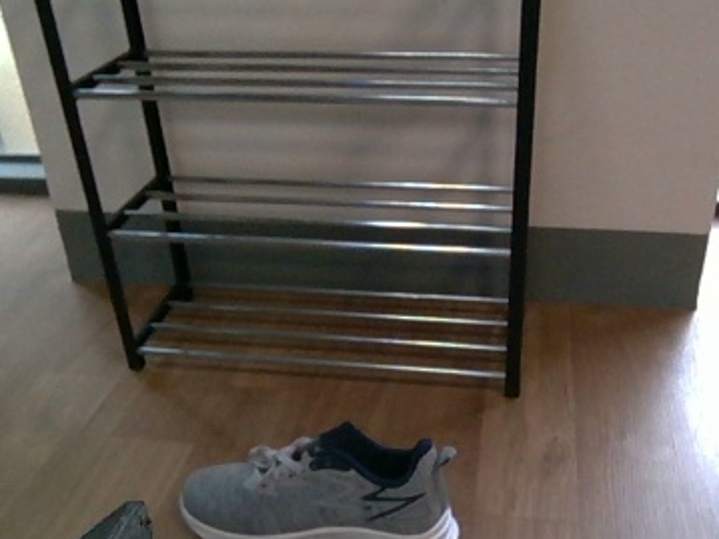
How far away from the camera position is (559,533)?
758mm

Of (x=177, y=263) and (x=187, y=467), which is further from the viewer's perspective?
(x=177, y=263)

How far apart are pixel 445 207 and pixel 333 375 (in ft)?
0.901

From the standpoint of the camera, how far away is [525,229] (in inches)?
34.09

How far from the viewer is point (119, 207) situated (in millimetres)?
1219

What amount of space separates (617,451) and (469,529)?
206 millimetres

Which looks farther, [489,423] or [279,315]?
[279,315]

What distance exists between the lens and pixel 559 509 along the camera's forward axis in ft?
2.571

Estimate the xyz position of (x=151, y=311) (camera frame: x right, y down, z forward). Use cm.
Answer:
(-30.4, 6.4, 119.2)

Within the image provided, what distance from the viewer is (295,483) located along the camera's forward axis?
73.7 cm

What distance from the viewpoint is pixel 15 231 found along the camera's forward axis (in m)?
1.468

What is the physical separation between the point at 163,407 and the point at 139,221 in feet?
1.112

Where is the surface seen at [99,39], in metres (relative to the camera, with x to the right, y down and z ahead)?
(-0.333, -0.294, 1.084)

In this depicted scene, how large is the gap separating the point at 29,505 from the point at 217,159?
527 mm

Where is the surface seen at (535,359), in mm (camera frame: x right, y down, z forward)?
(230, 118, 1024)

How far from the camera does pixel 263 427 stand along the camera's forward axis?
3.054ft

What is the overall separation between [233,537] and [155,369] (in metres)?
0.362

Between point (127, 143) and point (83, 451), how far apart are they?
0.460 m

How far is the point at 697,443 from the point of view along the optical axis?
86.4cm

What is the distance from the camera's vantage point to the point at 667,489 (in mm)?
802
